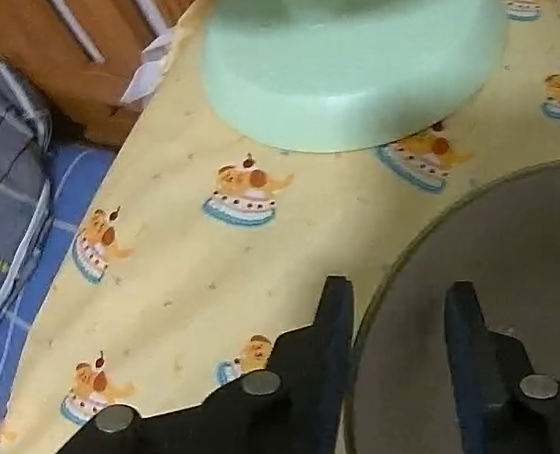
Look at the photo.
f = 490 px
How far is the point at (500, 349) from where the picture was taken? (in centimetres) 8.5 centimetres
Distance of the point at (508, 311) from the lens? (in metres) 0.128 metres
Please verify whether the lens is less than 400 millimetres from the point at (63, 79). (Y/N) N
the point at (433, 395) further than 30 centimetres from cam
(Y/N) N
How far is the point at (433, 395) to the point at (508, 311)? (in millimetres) 34 millimetres
